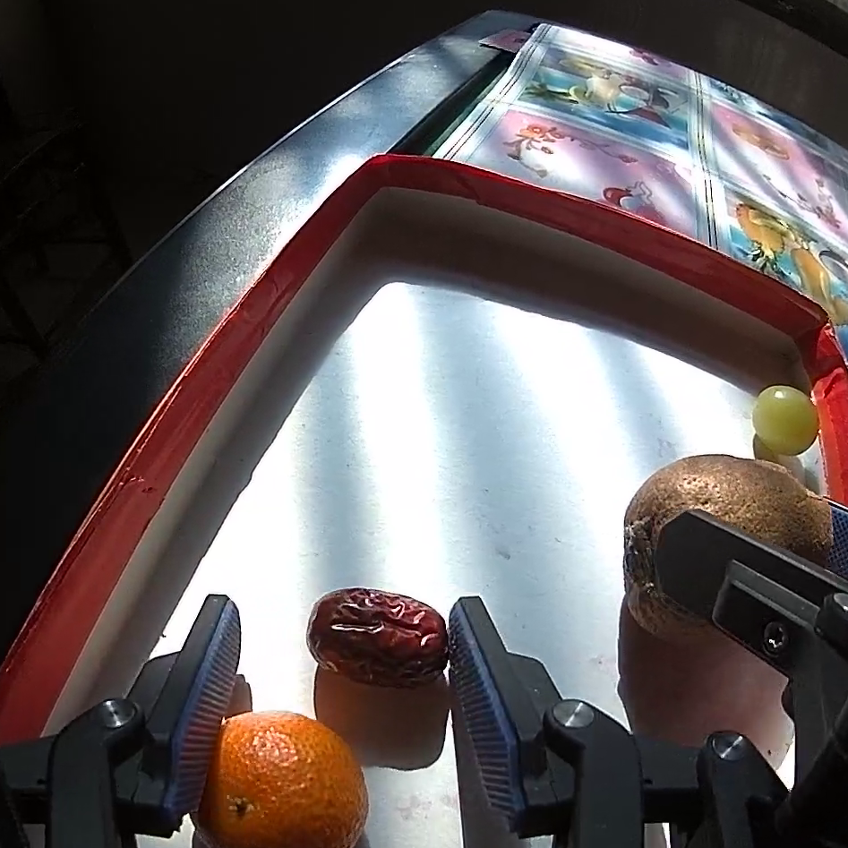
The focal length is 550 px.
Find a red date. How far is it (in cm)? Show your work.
Pixel: (367, 634)
Opposite edges: (368, 684), (388, 592)
Span in pixels = sqrt((388 - 368)^2 + (684 - 592)^2) = 94 px
True span ≈ 2.1 cm
Depth = focal length * true span / span in pixels = 550 * 2.1 / 94 = 12.3 cm
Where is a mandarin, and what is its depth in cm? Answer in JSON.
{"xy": [283, 812], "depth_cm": 8.4}
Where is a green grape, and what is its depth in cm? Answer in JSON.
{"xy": [785, 415], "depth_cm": 14.0}
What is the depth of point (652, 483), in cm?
11.7
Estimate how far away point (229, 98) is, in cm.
127.0
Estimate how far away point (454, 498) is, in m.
0.150
